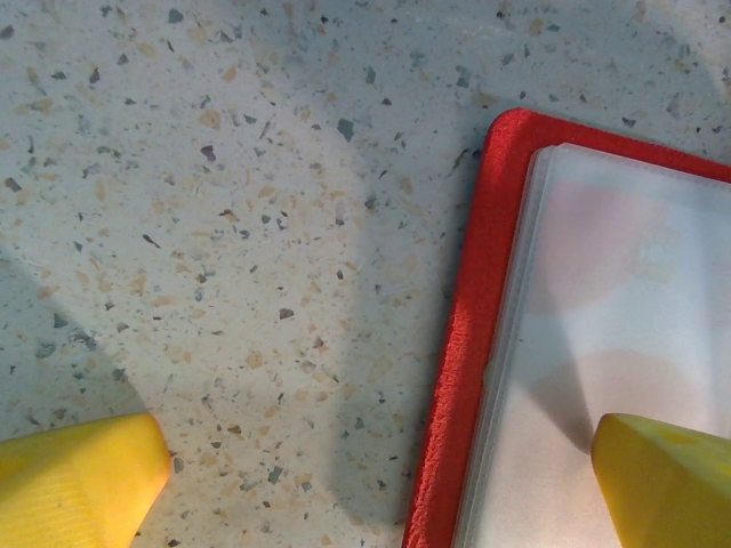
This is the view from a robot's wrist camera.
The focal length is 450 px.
Could you check if point (567, 105) is closer to the camera than 20 cm? Yes or no? -> Yes.
How far into the scene is point (237, 498), counting from the camera (centimetres)? -> 9.4
What's the camera's distance to point (69, 378) (centimetres)? -> 8.8
So how far away from us is point (26, 330) in this picture (centimetres)? -> 8.6
Along the viewing direction, how far away is point (506, 380) (centimetres)? -> 9.5
Range to point (541, 55) (centimetres)? -> 9.5
Point (143, 49) is how far from the camera (centimetres)? -> 8.5
Q: distance between point (143, 49) and point (26, 330) (centimetres)? -> 5.9
